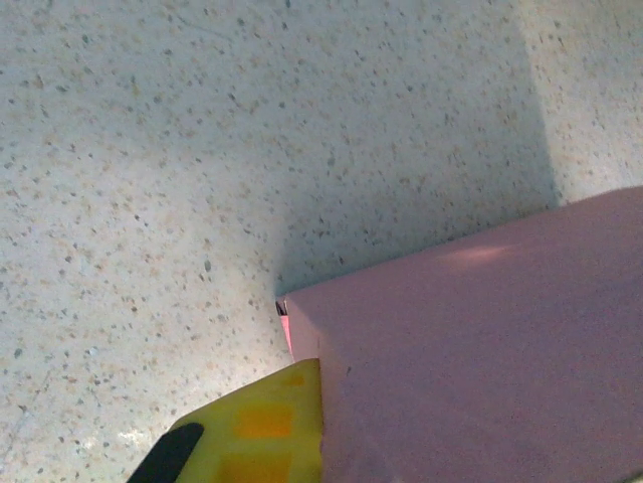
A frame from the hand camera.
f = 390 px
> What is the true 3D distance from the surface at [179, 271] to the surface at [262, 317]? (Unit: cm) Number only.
4.9
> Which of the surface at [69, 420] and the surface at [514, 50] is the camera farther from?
surface at [514, 50]
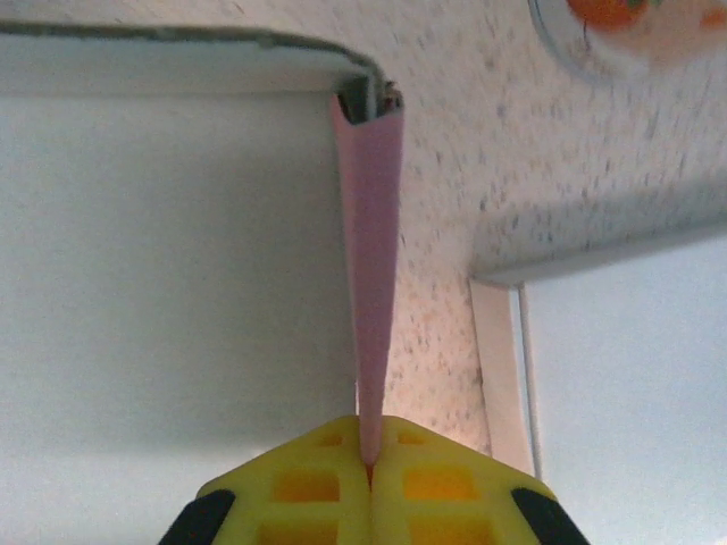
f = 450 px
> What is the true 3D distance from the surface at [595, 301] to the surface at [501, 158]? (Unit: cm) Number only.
6.4
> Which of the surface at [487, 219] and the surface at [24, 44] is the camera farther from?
surface at [487, 219]
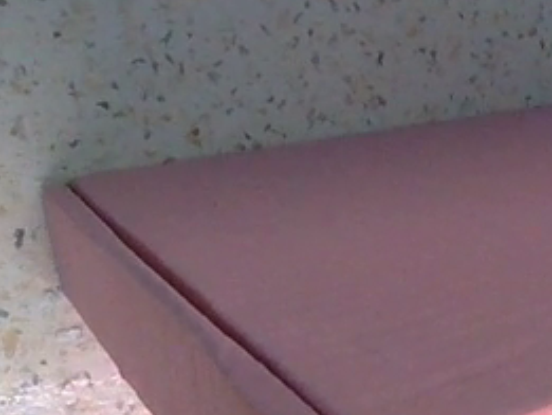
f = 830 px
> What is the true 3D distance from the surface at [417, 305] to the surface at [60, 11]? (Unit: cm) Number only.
11.2
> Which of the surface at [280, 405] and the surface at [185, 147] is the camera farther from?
surface at [185, 147]
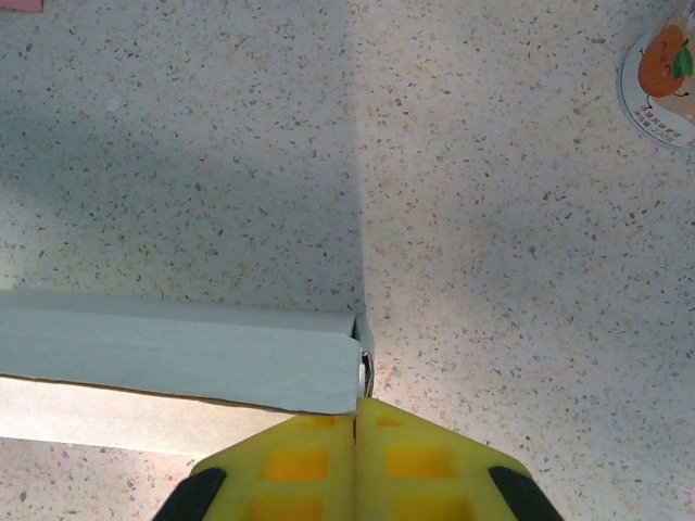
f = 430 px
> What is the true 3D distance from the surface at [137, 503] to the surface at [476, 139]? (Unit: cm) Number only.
27.2
